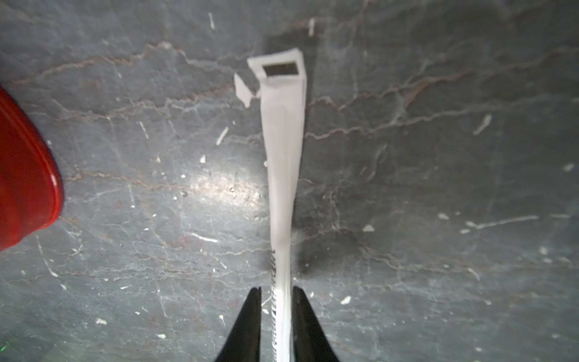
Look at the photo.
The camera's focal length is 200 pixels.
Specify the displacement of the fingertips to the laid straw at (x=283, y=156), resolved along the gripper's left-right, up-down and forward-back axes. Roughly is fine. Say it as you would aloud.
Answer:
Zero centimetres to the right, six centimetres up and one centimetre forward.
